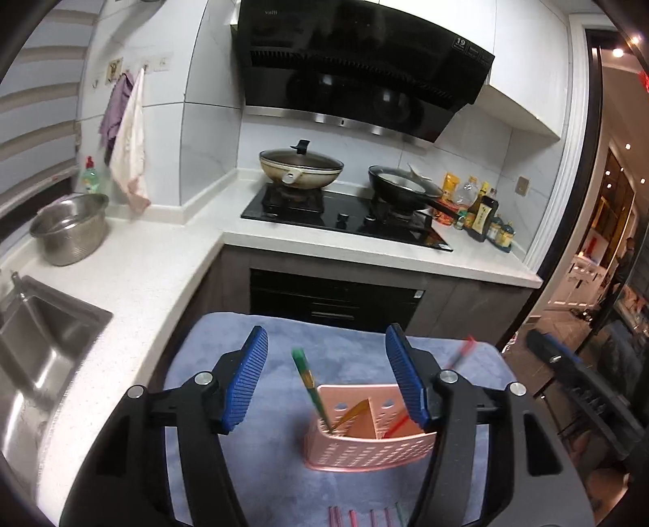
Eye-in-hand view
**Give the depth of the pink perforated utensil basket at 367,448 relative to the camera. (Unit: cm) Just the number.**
19.9

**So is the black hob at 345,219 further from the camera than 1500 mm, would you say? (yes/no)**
No

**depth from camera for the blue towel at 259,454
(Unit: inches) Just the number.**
10.0

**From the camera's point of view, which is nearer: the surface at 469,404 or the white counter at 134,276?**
surface at 469,404

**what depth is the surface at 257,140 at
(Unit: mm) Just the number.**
1057

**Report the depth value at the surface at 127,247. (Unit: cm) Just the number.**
49.8

